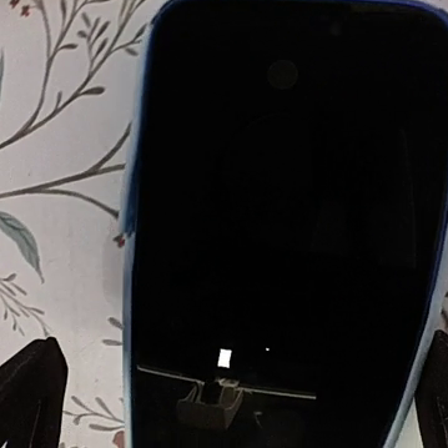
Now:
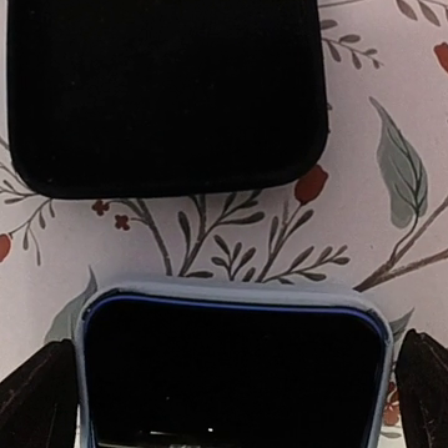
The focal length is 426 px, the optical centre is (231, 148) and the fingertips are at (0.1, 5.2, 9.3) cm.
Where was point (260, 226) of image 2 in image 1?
[114, 2]
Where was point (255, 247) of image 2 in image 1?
[109, 20]
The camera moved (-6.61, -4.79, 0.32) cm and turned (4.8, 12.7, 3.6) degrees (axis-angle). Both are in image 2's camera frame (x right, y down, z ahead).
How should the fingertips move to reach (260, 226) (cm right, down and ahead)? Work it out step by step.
Match in image 1: (114, 2)
Lens distortion: large, but it has little effect on this depth
Without the rotation = (114, 2) rotated by (-4.8, -12.7, -3.6) degrees = (0, 41)
Parallax in x = 0 - 260 = -260 px
Pixels from centre = 0 - 231 = -231 px
Depth = (focal length · move right - pixels from centre · move ahead) / parallax = (426 · (-6.61) - (-231) · 0.32) / (-260) = (-2815.86 - (-73.92)) / (-260) = -2741.94 / (-260) = 10.5 cm
Right of the camera = (x - centre x) · depth / focal length = (260 - 231) · 10.5 / 426 = 0.7 cm
Down from the camera = (y - centre y) · depth / focal length = (226 - 148) · 10.5 / 426 = 1.9 cm
From the fingertips = (right, down, depth) - fingertips = (0.7, 1.9, 10.5) - (0.1, 5.2, 9.3) = (0.6, -3.3, 1.2) cm
Would closing now pinch that exact spot? no
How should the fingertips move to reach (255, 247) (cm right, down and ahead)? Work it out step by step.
Match in image 1: (109, 20)
Lens distortion: large, but it has little effect on this depth
Without the rotation = (109, 20) rotated by (-4.8, -12.7, -3.6) degrees = (-6, 59)
Parallax in x = -6 - 255 = -261 px
Pixels from centre = -6 - 231 = -237 px
Depth = (focal length · move right - pixels from centre · move ahead) / parallax = (426 · (-6.61) - (-237) · 0.32) / (-261) = (-2815.86 - (-75.84)) / (-261) = -2740.02 / (-261) = 10.5 cm
Right of the camera = (x - centre x) · depth / focal length = (255 - 231) · 10.5 / 426 = 0.6 cm
Down from the camera = (y - centre y) · depth / focal length = (247 - 148) · 10.5 / 426 = 2.4 cm
From the fingertips = (right, down, depth) - fingertips = (0.6, 2.4, 10.5) - (0.1, 5.2, 9.3) = (0.5, -2.8, 1.2) cm
Would closing now pinch that exact spot? no
